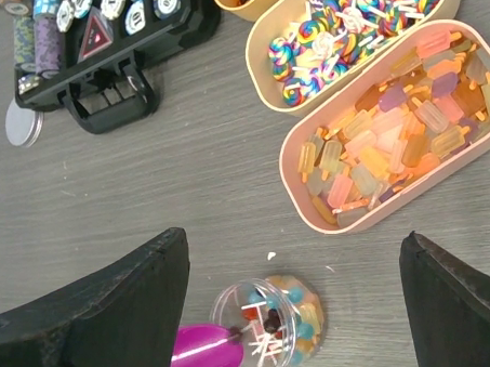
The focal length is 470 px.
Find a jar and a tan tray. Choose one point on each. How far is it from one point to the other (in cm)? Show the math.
Jar: at (272, 306), depth ≈ 38.2 cm
Tan tray: at (376, 74), depth ≈ 38.0 cm
Offset in the image plane ≈ 20.8 cm
Depth offset = 38.2 - 38.0 = 0.2 cm
Distance = √(offset in the image plane² + depth offset²) = √(20.8² + 0.2²) = 20.8 cm
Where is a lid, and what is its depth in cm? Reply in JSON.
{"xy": [23, 119], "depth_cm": 70.8}
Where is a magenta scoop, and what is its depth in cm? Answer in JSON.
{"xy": [208, 355], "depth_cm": 36.7}
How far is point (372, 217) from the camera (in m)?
0.36
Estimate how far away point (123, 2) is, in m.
0.52
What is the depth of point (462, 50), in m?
0.35
